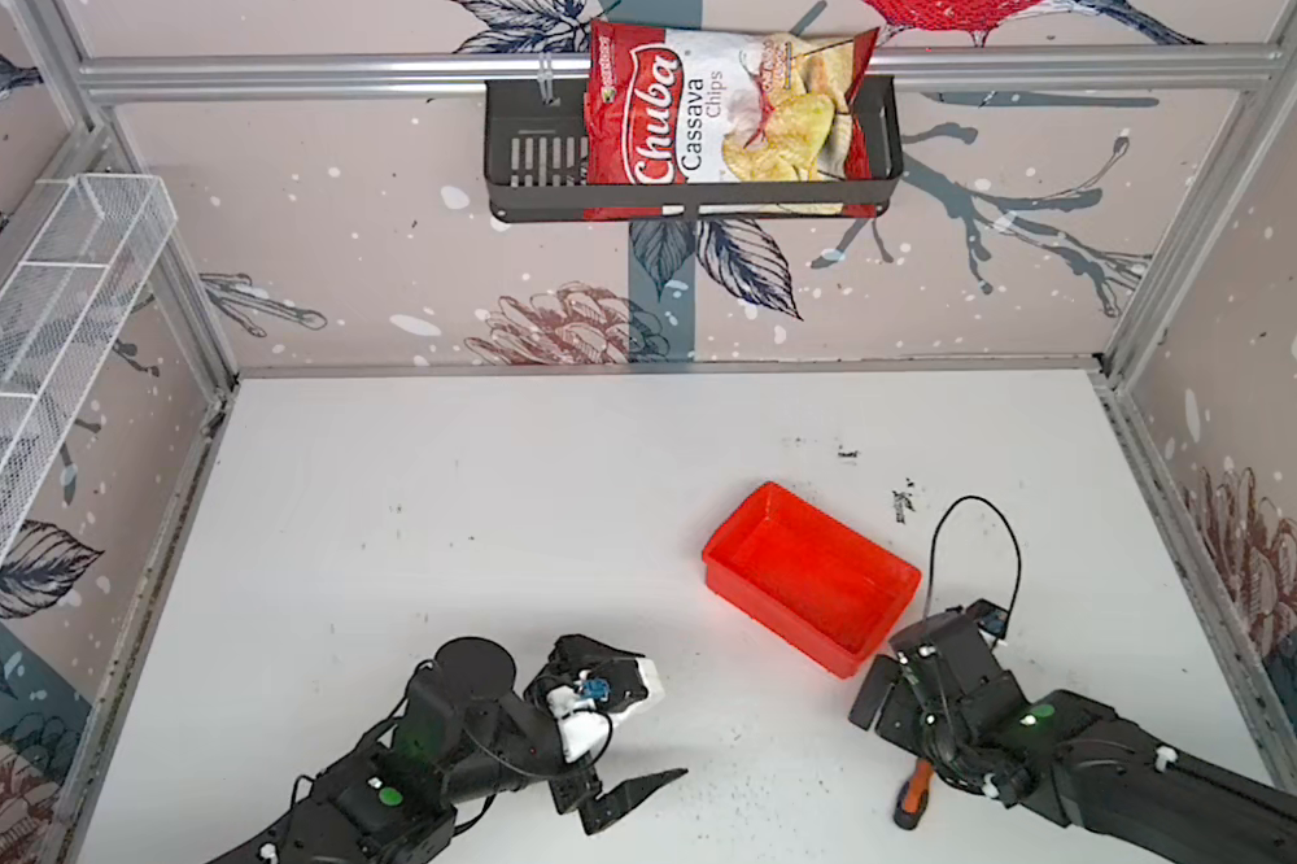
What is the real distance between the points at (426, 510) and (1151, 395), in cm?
95.7
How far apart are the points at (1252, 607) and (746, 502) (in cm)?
56.2
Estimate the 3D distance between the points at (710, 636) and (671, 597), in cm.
5.9
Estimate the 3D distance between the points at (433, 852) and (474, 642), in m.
0.140
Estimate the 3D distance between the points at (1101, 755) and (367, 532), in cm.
77.4
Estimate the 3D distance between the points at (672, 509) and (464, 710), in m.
0.523
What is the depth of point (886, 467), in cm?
113.0
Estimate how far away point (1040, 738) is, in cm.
62.6
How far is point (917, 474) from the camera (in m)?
1.126
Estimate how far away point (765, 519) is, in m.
1.069
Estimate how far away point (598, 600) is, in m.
1.015
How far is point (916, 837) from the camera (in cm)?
84.8
